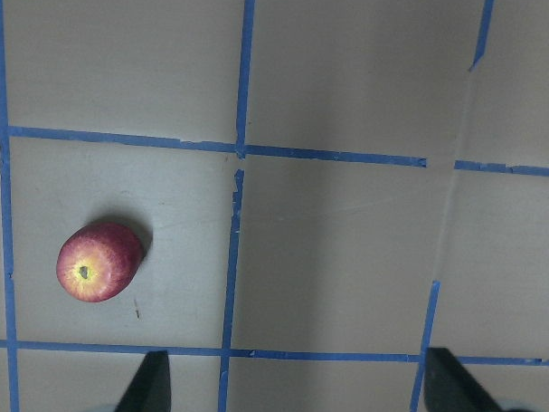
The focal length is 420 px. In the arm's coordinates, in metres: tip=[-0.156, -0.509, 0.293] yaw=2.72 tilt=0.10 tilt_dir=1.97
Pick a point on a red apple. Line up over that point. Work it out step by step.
Red apple: pixel (99, 261)
Where the gripper would land: (254, 209)
Gap right in the picture ≈ -0.150 m
Gap up in the picture ≈ -0.032 m
Picture right, in the arm's axes = (cos(yaw), sin(yaw)) = (cos(2.72), sin(2.72)) = (-0.912, 0.409)
Picture up, in the arm's axes = (-sin(yaw), cos(yaw)) = (-0.409, -0.912)
Move = gap right · picture right + gap up · picture up = -0.150 · (-0.912, 0.409) + (-0.032) · (-0.409, -0.912) = (0.150, -0.032) m
Target = tip + move = (-0.156, -0.509) + (0.150, -0.032) = (-0.006, -0.541) m
Length of the move = √(0.150² + (-0.032)²) = 0.153 m
Already lined up (within 0.02 m)? 0.153 ≥ 0.02, so no
